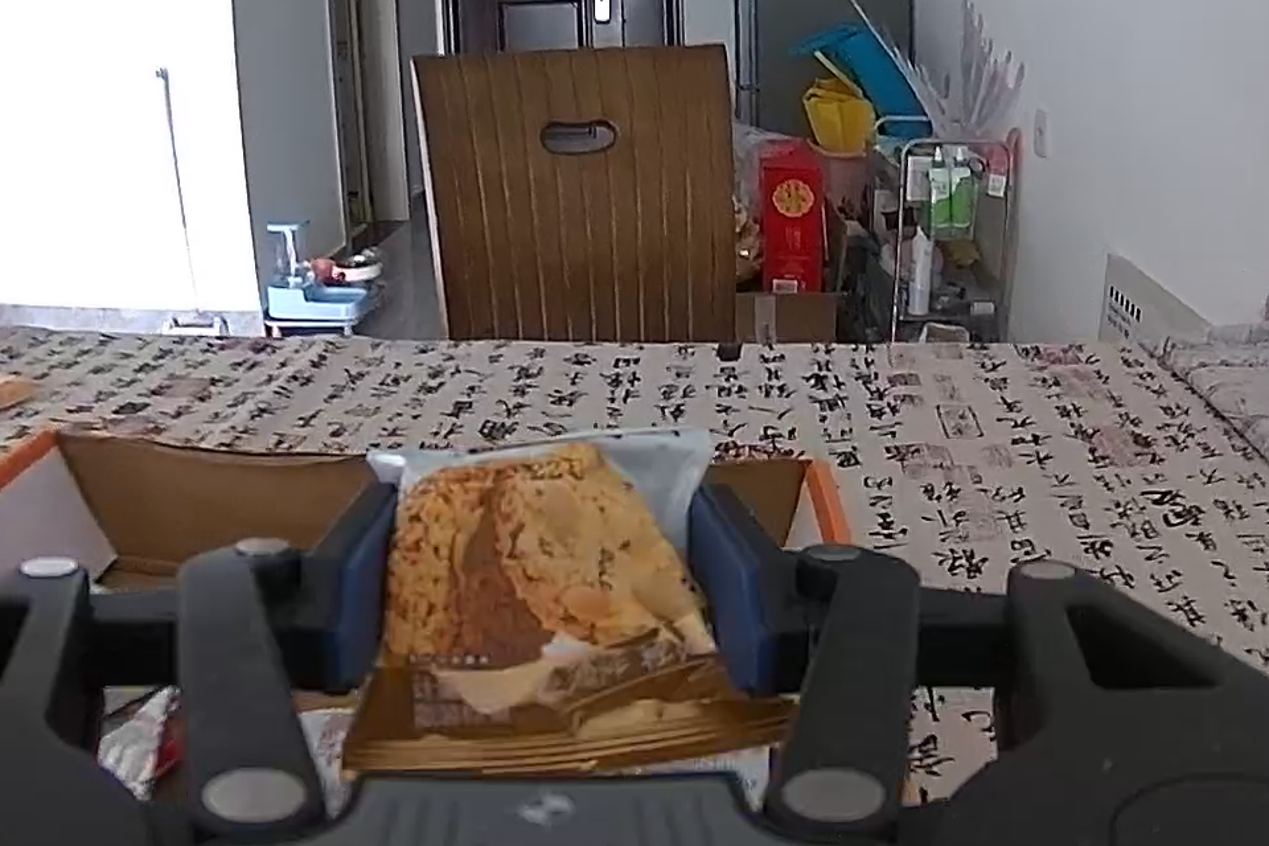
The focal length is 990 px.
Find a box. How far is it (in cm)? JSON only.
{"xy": [792, 176], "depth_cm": 188.6}
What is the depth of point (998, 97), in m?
1.984
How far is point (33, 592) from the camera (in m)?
0.078
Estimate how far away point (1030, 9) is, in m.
1.744
